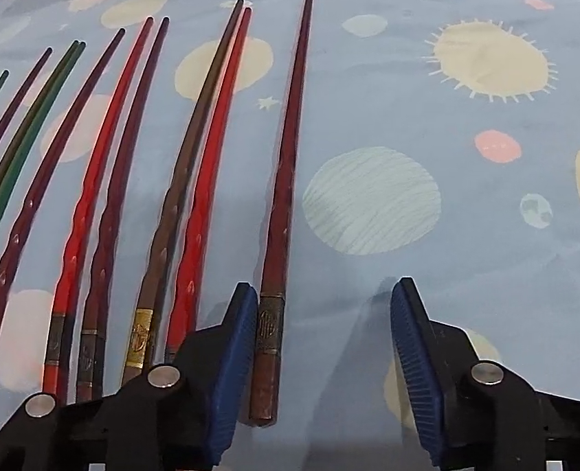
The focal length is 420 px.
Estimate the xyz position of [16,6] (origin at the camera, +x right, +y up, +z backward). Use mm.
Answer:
(-296, 227, -331)

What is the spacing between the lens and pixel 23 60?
0.834 ft

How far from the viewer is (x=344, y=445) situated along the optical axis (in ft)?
0.355

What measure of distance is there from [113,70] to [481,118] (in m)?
0.199

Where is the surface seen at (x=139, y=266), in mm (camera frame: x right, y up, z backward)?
(-55, -12, -148)

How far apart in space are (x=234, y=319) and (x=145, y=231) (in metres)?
0.070

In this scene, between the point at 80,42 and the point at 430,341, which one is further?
the point at 80,42

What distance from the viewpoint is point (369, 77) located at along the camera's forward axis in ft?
0.604

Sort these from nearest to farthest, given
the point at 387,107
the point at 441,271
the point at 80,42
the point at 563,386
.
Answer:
the point at 563,386
the point at 441,271
the point at 387,107
the point at 80,42

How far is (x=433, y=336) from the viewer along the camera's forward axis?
92mm

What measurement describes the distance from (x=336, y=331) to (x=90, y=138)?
0.149 metres

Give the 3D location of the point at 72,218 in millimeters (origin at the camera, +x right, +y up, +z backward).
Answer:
(-93, 5, -165)

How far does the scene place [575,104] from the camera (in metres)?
0.160

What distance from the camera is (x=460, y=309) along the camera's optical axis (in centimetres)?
12.3

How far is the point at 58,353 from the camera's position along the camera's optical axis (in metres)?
0.129

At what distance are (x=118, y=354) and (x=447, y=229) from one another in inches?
4.66

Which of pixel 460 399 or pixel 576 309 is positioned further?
pixel 576 309

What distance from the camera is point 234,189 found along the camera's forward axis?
16.0 cm

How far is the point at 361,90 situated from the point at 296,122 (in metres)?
0.034

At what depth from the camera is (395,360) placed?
11.9 centimetres

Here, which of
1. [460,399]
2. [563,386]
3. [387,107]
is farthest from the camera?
[387,107]

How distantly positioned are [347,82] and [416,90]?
0.104ft

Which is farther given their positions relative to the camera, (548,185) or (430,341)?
(548,185)
